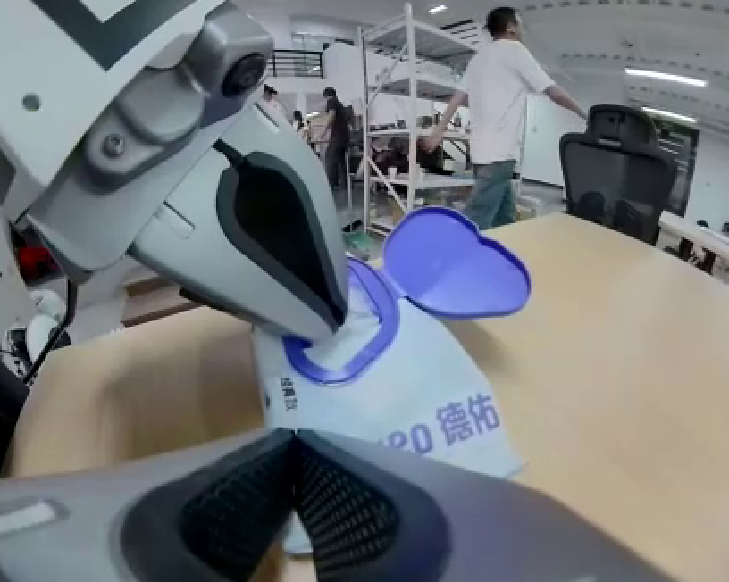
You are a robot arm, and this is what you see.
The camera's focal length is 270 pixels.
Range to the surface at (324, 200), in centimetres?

14.0

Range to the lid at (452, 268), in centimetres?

18.6

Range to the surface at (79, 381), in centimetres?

13.0

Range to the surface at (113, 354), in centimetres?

16.1

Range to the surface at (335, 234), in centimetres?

14.5

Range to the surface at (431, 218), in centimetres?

22.7

